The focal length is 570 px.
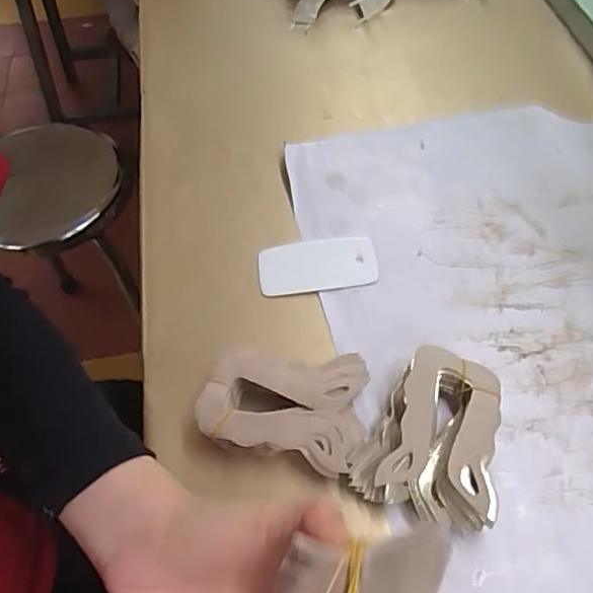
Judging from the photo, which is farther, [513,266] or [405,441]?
[513,266]

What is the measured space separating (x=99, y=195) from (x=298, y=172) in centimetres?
49.3

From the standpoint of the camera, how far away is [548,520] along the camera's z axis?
39.1 centimetres

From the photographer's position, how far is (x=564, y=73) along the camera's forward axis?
2.006ft

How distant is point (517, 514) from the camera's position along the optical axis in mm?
394

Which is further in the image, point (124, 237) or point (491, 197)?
point (124, 237)

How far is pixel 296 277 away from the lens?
49.8 centimetres

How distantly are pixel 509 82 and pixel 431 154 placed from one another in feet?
0.48

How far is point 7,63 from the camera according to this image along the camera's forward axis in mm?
1711

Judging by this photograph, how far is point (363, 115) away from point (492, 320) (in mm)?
263

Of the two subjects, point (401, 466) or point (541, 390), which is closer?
point (401, 466)

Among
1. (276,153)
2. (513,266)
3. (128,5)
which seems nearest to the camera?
(513,266)

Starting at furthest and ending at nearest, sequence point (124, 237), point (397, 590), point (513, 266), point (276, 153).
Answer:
point (124, 237)
point (276, 153)
point (513, 266)
point (397, 590)

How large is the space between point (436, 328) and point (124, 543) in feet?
0.93

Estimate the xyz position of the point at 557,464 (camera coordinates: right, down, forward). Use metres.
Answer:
(0.186, 0.119, 0.409)

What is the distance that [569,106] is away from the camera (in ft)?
1.94

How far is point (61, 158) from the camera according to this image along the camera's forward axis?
36.93 inches

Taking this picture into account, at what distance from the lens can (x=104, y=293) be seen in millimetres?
1035

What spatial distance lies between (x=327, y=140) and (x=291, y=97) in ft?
0.29

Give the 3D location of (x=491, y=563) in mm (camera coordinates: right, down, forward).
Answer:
(127, 173, 379)

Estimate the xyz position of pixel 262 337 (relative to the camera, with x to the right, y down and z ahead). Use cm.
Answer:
(-2.8, 3.3, 47.7)

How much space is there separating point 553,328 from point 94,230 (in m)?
0.67

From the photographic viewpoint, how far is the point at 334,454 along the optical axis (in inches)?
15.36
